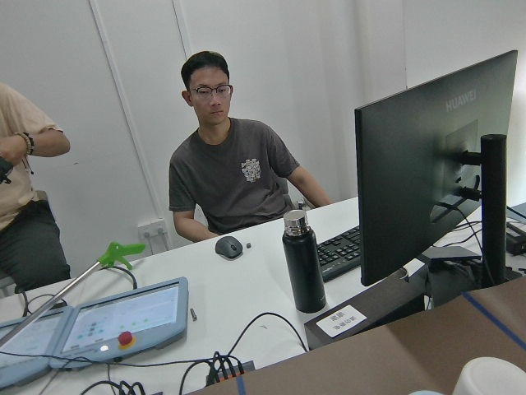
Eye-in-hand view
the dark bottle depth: 77.1 cm
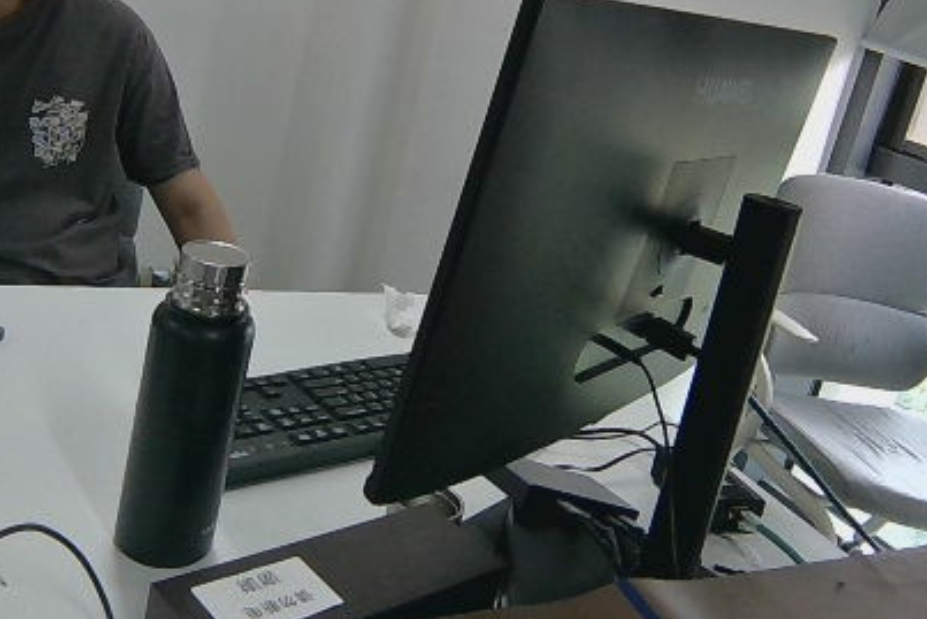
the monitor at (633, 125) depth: 66.1 cm
